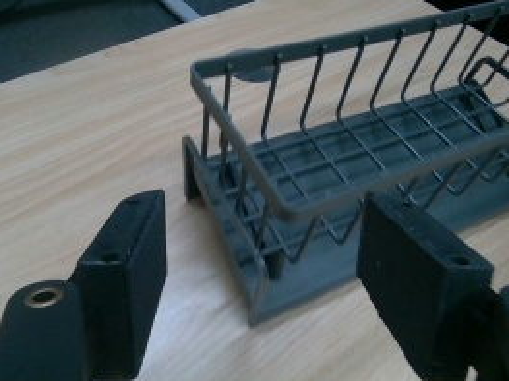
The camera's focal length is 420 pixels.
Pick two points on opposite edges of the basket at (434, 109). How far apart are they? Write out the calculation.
True size: about 13.4 cm
Edges: (363, 29), (453, 228)
Size in the image = sqrt((453 - 363)^2 + (228 - 29)^2) = 218 px
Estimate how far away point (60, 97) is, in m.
0.323
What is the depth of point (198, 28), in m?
0.397
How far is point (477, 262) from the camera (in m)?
0.070
